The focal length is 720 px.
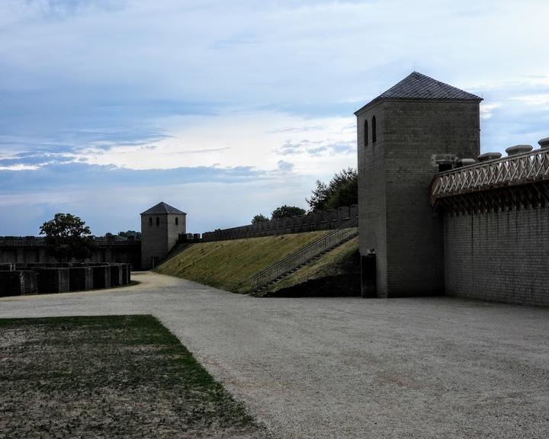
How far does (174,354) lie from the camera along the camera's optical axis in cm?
1802

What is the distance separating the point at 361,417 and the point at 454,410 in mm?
1572

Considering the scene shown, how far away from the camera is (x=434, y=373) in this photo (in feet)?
48.2

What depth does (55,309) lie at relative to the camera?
111 feet

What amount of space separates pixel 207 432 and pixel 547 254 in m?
22.2

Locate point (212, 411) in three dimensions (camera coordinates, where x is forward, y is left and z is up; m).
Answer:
(11.73, 1.02, -3.15)

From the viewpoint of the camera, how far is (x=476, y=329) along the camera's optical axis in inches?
875

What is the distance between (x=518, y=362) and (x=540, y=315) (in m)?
11.2

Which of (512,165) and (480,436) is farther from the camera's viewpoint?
(512,165)

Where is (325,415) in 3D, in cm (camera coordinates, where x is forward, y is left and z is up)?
(1127, -81, -309)

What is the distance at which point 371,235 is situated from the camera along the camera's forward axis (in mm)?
40156

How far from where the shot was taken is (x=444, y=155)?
3853cm

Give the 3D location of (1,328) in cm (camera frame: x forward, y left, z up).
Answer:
(2512, 958, -383)

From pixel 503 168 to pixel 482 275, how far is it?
5569 mm

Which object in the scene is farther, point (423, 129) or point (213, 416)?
point (423, 129)

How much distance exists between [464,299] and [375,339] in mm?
16207

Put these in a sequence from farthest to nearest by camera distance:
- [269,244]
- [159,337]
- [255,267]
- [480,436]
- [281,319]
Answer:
1. [269,244]
2. [255,267]
3. [281,319]
4. [159,337]
5. [480,436]

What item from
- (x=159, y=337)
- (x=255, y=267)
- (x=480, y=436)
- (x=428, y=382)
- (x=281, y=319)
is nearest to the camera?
(x=480, y=436)

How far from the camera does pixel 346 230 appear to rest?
160ft

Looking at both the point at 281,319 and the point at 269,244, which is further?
the point at 269,244

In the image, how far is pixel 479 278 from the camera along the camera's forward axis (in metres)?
34.3

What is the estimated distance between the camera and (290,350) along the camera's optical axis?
18.2 m

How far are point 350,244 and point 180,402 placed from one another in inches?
1301
